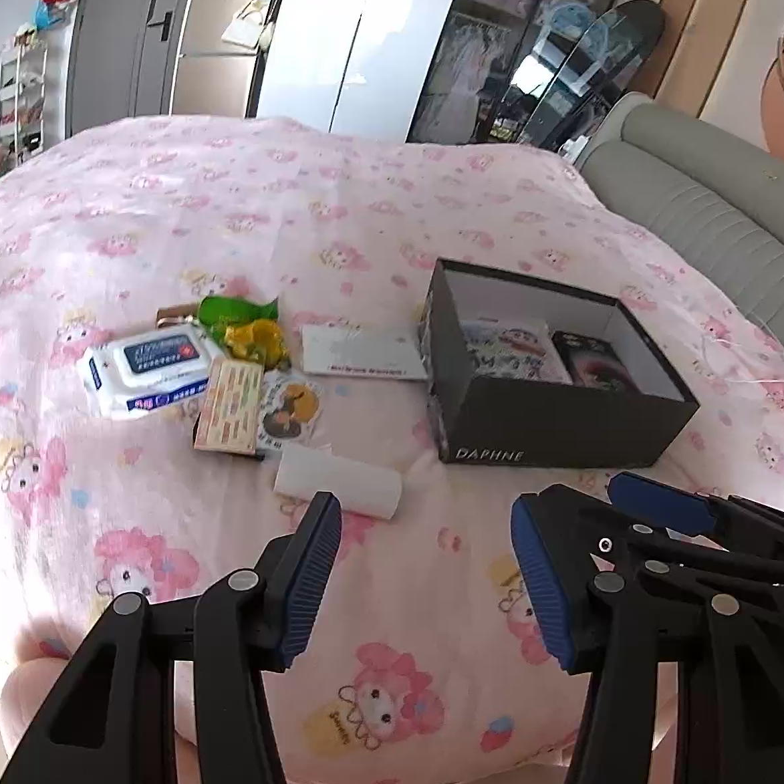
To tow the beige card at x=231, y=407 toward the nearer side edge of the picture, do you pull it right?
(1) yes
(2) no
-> (2)
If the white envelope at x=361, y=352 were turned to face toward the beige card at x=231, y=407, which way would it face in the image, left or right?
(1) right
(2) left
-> (2)
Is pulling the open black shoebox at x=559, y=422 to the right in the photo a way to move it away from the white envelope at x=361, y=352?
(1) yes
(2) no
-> (1)
